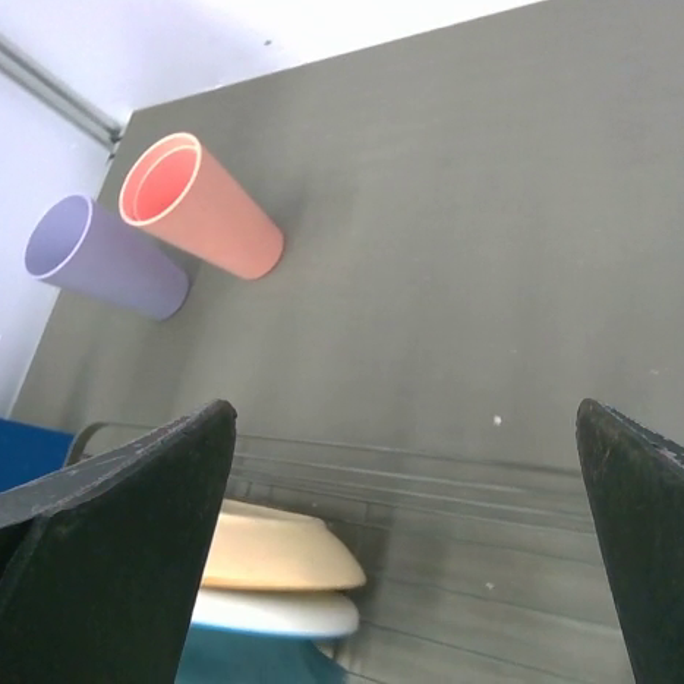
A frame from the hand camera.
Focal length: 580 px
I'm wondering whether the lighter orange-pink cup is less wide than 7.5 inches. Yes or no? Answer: yes
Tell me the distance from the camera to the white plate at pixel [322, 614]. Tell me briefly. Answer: Roughly 11 inches from the viewpoint.
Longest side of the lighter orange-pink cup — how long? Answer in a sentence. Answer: It comes to about 6 inches.
